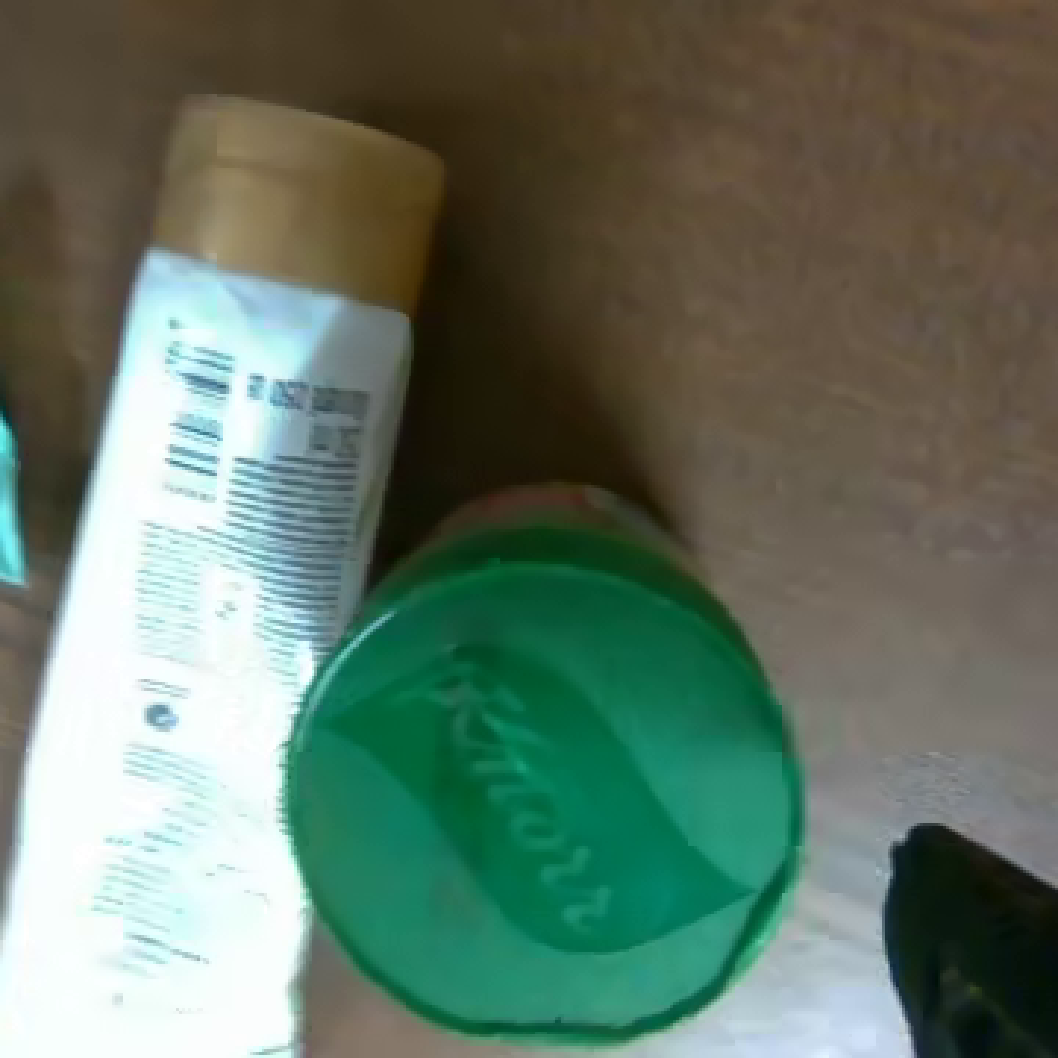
- Distance of the green-lidded jar @ x=545, y=780 from the lens?
A. 490 mm
B. 119 mm
C. 241 mm
D. 58 mm
- B
- For my lab report, what is the width of the green-lidded jar @ x=545, y=780?
A. 32 mm
B. 140 mm
C. 67 mm
D. 294 mm
- C
